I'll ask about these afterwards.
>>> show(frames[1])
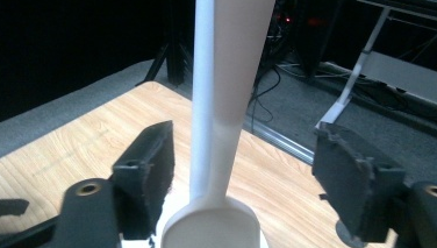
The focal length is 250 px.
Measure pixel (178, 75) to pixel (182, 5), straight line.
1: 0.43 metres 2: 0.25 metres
1
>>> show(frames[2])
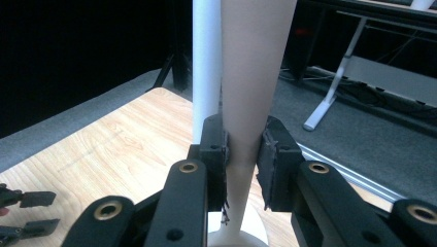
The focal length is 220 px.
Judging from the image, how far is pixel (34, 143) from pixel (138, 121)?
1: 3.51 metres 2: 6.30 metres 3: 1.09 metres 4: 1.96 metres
3
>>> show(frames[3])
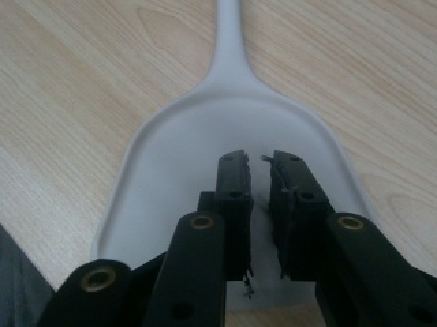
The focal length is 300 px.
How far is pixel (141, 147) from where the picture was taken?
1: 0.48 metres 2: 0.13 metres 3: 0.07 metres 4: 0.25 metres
2
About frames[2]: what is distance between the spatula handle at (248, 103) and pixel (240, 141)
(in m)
0.02 metres
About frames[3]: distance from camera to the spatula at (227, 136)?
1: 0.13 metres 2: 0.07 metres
1
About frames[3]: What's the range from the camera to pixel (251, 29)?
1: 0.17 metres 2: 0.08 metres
1
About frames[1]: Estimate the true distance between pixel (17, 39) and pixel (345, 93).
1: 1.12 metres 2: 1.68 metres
2
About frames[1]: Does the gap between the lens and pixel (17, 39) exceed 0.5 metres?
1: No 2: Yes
2
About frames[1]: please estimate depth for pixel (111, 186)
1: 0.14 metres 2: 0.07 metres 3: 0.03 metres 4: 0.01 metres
2
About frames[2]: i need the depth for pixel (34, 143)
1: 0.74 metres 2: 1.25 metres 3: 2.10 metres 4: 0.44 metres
2
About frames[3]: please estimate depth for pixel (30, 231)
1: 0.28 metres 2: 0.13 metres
2
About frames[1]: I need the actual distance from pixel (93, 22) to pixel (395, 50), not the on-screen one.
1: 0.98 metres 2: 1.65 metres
2
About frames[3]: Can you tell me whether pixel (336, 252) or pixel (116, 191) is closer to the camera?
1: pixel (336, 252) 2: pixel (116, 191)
1
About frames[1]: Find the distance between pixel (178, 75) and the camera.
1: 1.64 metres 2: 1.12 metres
1
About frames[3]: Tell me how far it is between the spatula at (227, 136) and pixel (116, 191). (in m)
0.05 metres
